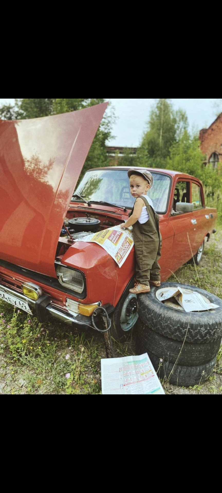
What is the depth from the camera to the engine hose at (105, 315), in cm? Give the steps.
Opposite edges: (101, 305), (101, 332)
Actual size parallel to the image plane: about 21.6 cm
Size in the image = 332 - 305 = 27 px
Focal length: about 250 px
Distance from the camera = focal length * actual size / size in the image = 250 * 21.6 / 27 = 200.0 cm
